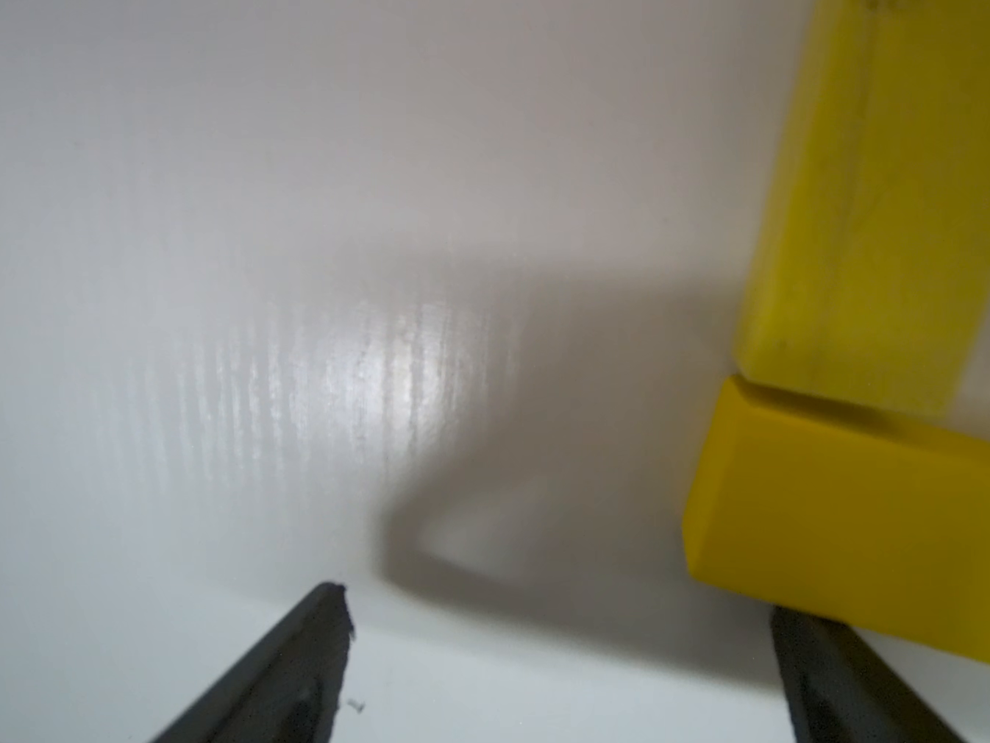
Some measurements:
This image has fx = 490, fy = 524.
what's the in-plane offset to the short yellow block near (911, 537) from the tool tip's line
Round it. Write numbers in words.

two inches right and one inch up

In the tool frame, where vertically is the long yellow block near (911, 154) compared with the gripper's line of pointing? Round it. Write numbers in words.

three inches up

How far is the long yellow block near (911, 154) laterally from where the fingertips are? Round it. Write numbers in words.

two inches right

